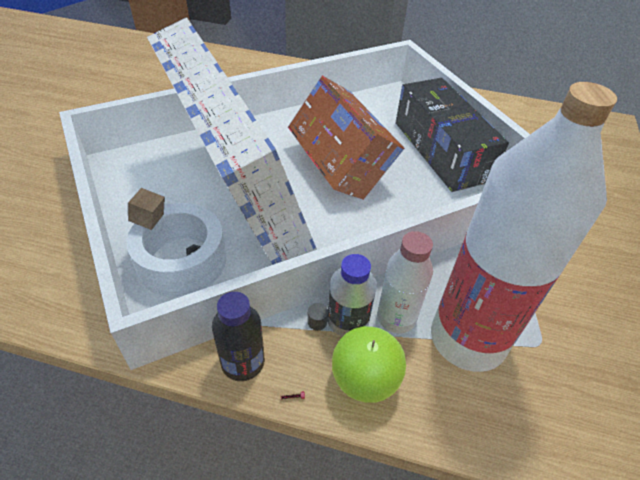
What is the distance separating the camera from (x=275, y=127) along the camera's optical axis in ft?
2.653

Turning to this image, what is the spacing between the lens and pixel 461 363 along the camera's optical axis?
520 mm

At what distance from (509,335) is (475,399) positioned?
0.084 m

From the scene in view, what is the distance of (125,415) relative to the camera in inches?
45.59

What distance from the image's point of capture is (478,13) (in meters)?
2.785

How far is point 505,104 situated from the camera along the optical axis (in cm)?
88.8

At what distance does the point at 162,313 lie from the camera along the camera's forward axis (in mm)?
473

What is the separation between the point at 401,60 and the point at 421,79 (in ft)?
0.191

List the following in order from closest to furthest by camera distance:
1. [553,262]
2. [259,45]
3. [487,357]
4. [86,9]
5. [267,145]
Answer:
[553,262] → [267,145] → [487,357] → [259,45] → [86,9]

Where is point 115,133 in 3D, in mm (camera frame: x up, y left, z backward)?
(163, 313, -738)

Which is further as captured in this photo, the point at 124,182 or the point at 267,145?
the point at 124,182

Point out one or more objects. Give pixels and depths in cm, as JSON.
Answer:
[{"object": "bottle", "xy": [524, 231], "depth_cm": 36.9}]

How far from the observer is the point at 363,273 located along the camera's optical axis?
482 mm

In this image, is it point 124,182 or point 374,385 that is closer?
point 374,385

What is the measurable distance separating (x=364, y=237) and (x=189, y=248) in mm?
224

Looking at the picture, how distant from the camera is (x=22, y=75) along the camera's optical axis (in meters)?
0.894

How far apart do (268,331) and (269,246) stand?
0.098 meters

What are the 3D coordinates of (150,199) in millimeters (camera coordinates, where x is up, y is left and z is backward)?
(47, 199, -566)
